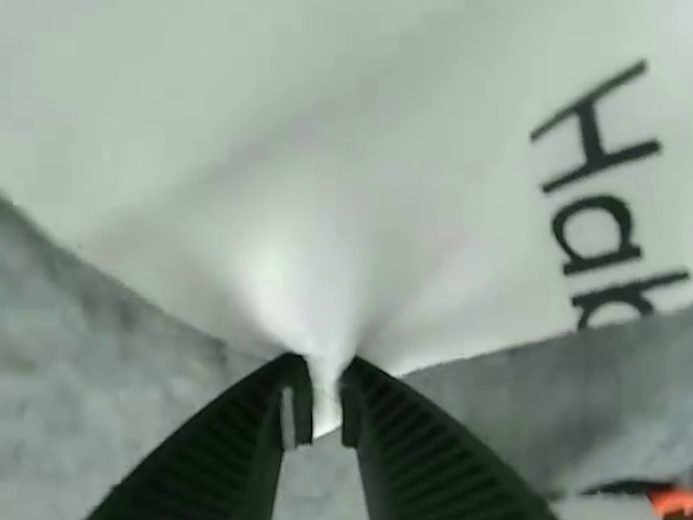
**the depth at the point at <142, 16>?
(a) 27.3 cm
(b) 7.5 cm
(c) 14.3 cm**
(b) 7.5 cm

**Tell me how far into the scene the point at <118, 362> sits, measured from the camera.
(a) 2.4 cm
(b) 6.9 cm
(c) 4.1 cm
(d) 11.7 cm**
(d) 11.7 cm

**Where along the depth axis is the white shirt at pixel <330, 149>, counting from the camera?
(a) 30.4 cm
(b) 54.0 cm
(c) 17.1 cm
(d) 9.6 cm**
(d) 9.6 cm

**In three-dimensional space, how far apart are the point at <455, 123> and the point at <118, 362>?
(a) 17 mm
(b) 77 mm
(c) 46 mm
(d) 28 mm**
(b) 77 mm

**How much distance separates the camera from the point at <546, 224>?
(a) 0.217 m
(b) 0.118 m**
(b) 0.118 m

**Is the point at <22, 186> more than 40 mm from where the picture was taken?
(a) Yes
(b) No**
(a) Yes

